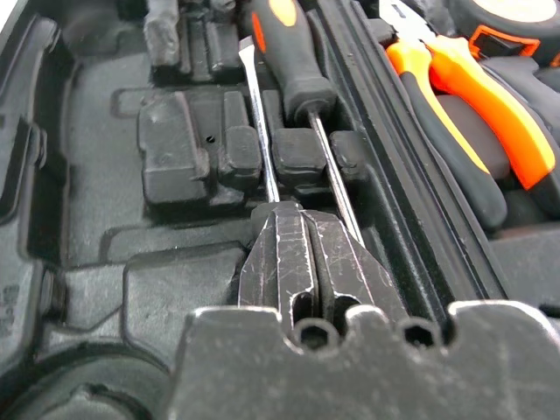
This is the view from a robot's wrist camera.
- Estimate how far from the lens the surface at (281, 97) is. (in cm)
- roughly 15.2 cm
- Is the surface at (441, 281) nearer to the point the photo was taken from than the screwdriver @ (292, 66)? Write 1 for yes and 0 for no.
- 1
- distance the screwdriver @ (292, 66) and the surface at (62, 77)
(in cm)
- roughly 10.4 cm
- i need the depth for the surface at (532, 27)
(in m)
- roughly 0.170 m
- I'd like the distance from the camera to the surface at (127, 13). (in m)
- roughly 0.177 m
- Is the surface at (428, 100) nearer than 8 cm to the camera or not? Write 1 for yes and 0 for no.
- 0
